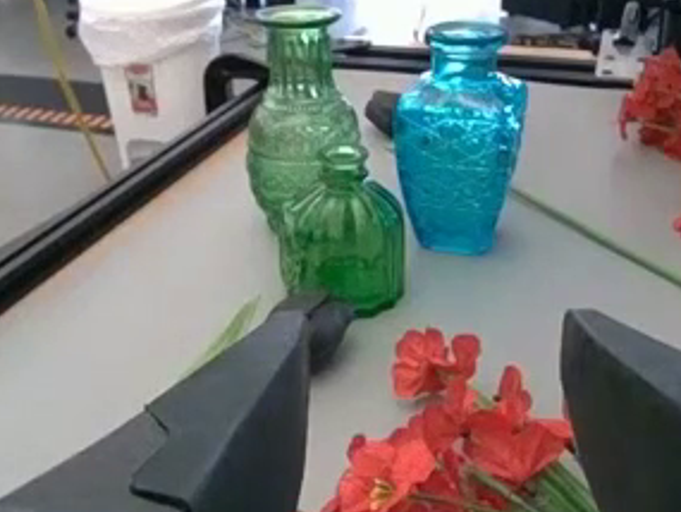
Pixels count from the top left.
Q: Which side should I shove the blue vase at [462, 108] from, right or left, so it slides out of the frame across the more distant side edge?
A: right
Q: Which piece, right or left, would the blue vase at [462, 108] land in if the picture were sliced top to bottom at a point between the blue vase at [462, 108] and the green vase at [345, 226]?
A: right
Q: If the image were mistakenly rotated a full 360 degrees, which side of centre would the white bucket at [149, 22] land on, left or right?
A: left
